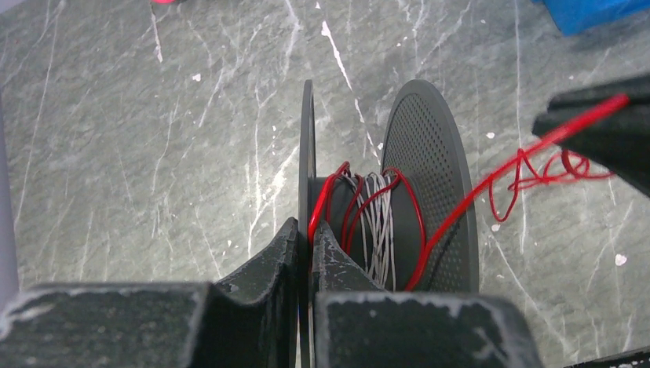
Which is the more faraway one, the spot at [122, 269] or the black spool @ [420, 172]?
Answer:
the spot at [122, 269]
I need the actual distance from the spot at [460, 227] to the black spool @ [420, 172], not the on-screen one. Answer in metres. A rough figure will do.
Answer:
approx. 0.05 m
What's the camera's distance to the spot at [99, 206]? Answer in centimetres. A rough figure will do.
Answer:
approx. 44 cm
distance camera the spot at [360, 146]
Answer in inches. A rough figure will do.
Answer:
approx. 15 in
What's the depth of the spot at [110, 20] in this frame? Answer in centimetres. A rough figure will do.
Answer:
approx. 50 cm
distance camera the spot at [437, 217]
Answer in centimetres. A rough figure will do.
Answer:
approx. 15 cm
